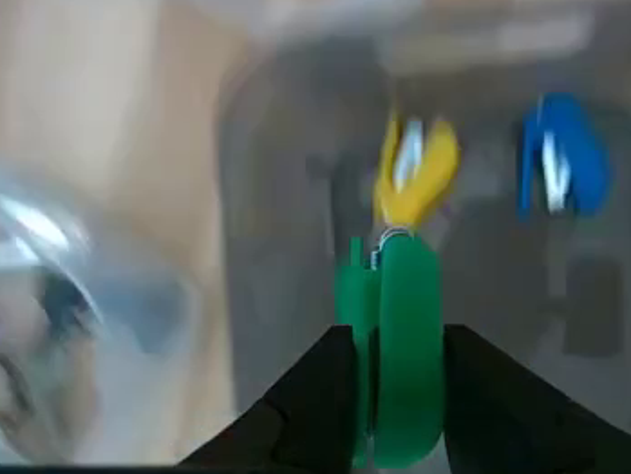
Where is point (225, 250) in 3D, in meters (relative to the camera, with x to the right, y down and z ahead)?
(-0.038, 0.006, 0.247)

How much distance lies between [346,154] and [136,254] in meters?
0.10

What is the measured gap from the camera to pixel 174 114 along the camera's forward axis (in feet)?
0.83

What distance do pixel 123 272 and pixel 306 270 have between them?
0.267ft

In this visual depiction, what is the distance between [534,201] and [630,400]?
0.08 m

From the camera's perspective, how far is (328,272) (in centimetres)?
23.5

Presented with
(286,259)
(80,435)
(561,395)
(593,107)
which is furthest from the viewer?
(80,435)

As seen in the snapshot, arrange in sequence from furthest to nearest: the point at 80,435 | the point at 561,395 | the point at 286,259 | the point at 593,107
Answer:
the point at 80,435 → the point at 286,259 → the point at 593,107 → the point at 561,395

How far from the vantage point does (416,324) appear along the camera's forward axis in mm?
91

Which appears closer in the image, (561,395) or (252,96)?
(561,395)

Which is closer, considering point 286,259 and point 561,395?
point 561,395

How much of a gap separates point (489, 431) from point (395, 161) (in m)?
0.15

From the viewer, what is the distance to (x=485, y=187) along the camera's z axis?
21.9cm

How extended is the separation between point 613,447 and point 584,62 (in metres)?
0.18

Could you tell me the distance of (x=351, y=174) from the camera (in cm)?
23.2

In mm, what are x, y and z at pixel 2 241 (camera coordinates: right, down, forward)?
(-136, 2, 259)

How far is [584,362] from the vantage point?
0.21 meters

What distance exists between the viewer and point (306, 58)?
23.7 cm

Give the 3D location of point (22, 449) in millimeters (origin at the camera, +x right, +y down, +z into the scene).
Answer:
(-122, 89, 246)

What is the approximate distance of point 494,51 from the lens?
0.713 feet

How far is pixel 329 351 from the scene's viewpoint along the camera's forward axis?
0.09m

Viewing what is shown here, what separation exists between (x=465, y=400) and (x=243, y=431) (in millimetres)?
34

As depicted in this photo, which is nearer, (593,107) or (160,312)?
(593,107)
